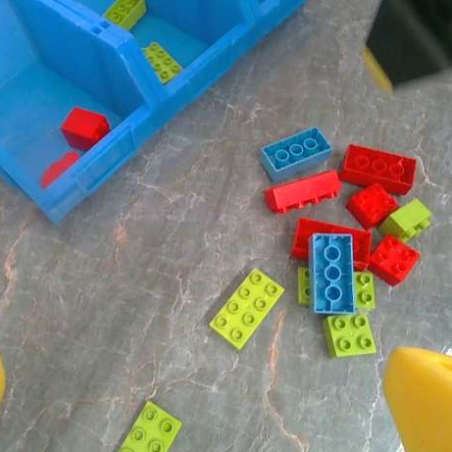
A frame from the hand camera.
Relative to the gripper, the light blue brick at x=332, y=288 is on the right.
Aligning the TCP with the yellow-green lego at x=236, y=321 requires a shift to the right.
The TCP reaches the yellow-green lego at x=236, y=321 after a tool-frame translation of 0.04 m to the right, 0.14 m down and 0.18 m forward.
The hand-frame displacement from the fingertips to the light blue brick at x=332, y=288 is 0.11 m to the right, 0.11 m down and 0.19 m forward.
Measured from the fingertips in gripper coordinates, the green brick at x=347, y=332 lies 0.12 m to the right, 0.14 m down and 0.17 m forward.
